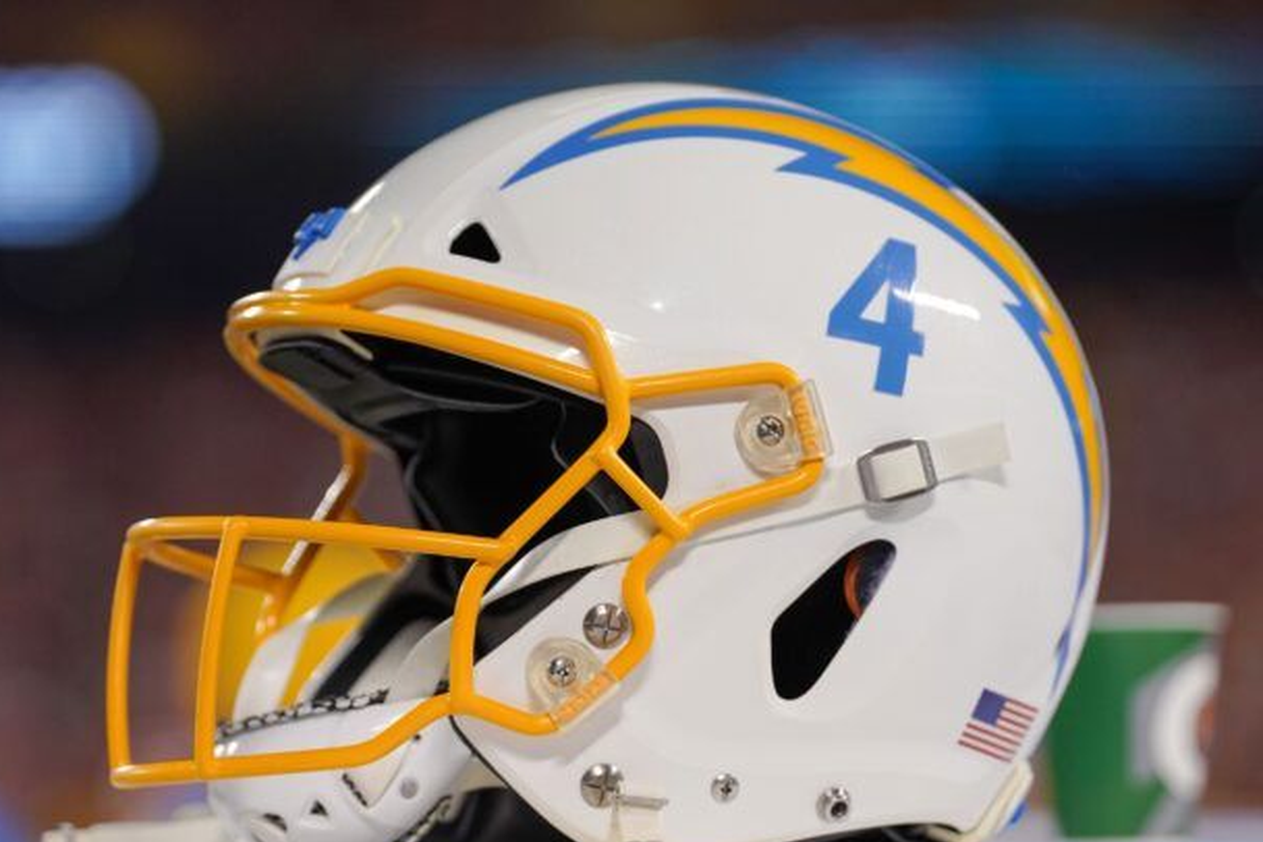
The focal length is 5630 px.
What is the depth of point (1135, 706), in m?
2.008
